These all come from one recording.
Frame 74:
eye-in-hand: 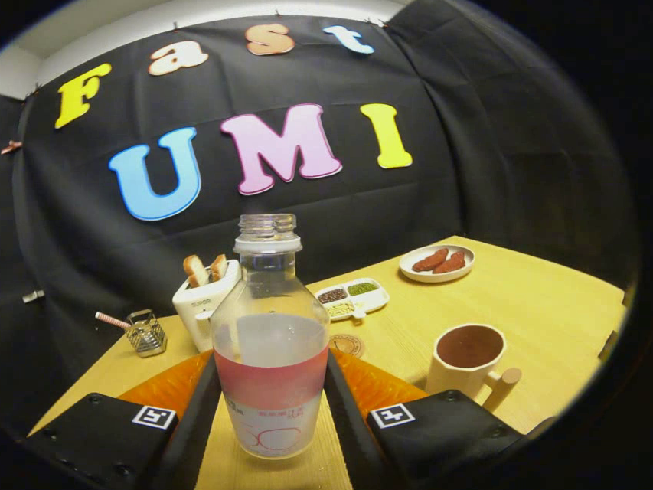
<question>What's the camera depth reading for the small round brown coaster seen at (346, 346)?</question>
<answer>Somewhere near 40.3 cm.</answer>
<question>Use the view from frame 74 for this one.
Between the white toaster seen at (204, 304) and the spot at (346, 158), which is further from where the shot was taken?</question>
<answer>The spot at (346, 158), by depth.</answer>
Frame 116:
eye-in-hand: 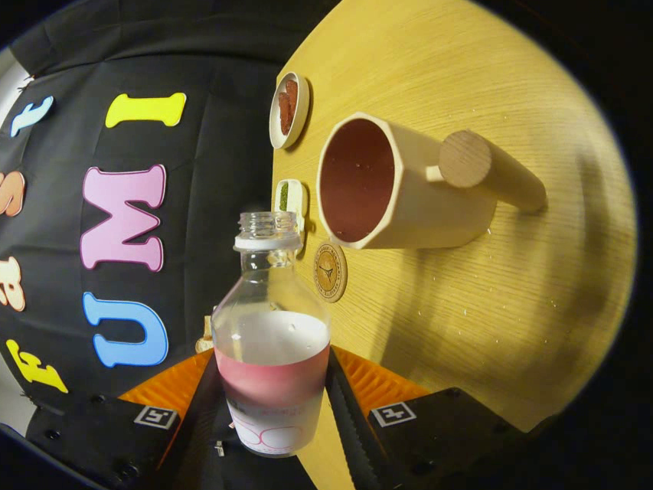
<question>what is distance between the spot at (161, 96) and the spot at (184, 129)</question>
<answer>About 20.1 cm apart.</answer>
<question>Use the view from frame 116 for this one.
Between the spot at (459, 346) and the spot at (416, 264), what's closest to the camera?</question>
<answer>The spot at (459, 346), it seems.</answer>
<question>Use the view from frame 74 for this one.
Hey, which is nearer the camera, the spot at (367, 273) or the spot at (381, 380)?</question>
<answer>The spot at (381, 380) is closer to the camera.</answer>
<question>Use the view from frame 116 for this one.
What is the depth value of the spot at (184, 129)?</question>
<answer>61.8 cm.</answer>
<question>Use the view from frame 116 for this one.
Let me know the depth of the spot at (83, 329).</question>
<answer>The camera is 48.2 cm from the spot at (83, 329).</answer>
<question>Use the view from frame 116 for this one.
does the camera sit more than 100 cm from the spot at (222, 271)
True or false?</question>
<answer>False.</answer>
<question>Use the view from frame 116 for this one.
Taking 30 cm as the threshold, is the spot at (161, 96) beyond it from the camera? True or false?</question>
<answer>True.</answer>
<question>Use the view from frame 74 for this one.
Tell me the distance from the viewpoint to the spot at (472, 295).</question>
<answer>Depth: 46.7 cm.</answer>
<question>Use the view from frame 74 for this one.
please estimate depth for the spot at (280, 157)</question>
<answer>Roughly 74.0 cm.</answer>
